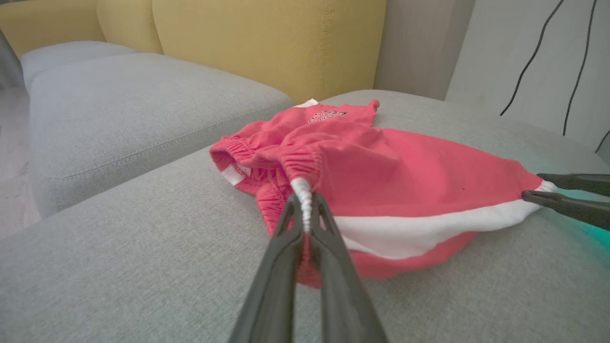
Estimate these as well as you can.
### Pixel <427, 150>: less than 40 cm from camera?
yes

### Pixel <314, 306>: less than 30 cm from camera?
yes

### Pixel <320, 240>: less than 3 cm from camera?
no

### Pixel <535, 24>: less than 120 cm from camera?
yes

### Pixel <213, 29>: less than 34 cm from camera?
no

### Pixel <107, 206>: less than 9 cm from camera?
no

